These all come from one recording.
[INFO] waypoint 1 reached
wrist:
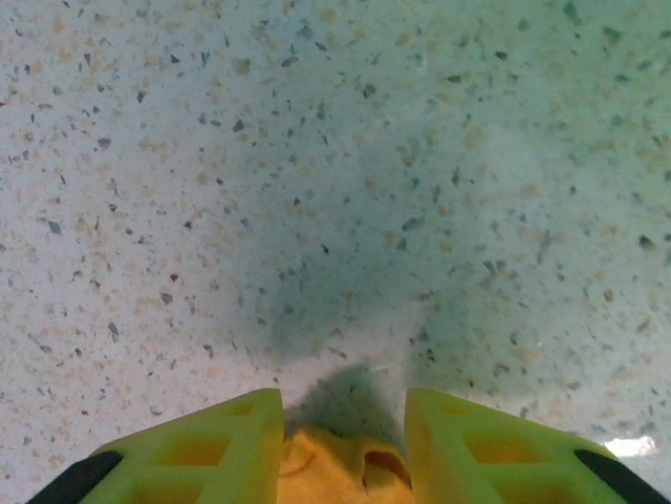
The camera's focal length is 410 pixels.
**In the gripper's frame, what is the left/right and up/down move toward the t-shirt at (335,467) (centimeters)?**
left: 0.2 cm, down: 1.8 cm

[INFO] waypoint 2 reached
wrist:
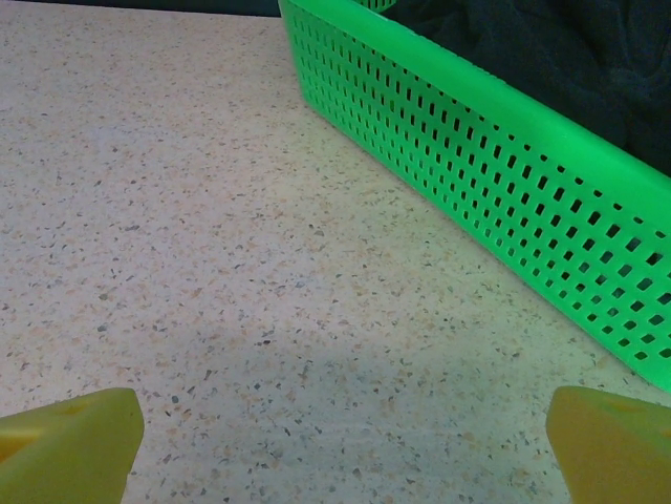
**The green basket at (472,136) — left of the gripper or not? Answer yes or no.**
no

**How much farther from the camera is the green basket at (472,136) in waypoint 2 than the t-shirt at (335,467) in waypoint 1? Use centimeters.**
7.3 cm

